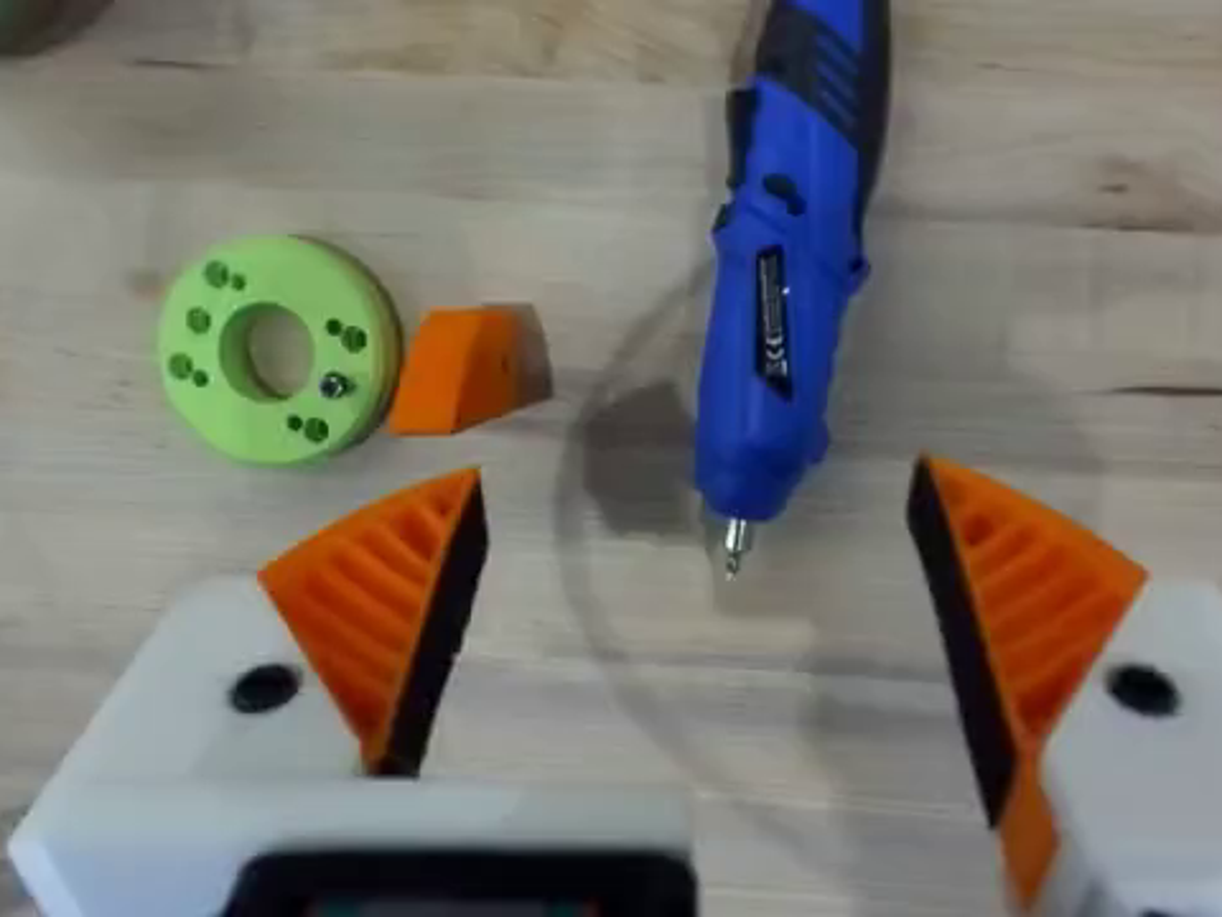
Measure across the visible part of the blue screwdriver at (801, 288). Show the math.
True span ≈ 4.8 cm
Endpoints: (716, 280), (853, 293)
Span in the image = √((853 - 716)² + (293 - 280)²) = 138 px
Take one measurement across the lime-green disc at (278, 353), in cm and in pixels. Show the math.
True span ≈ 8.6 cm
Endpoints: (278, 238), (278, 464)
Span in the image = 464 - 238 = 226 px
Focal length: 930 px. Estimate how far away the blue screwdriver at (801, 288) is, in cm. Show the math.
Distance from the camera = focal length · true span / span in the image = 930 · 4.8 / 138 = 32.3 cm
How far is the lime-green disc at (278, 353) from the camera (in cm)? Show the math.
Distance from the camera = focal length · true span / span in the image = 930 · 8.6 / 226 = 35.4 cm
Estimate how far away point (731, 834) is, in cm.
38.7
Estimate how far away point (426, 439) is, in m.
0.374
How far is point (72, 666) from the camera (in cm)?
39.6
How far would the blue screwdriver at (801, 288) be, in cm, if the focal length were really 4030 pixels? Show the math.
Distance from the camera = focal length · true span / span in the image = 4030 · 4.8 / 138 = 140.2 cm
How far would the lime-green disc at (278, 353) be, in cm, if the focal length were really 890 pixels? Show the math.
Distance from the camera = focal length · true span / span in the image = 890 · 8.6 / 226 = 33.9 cm
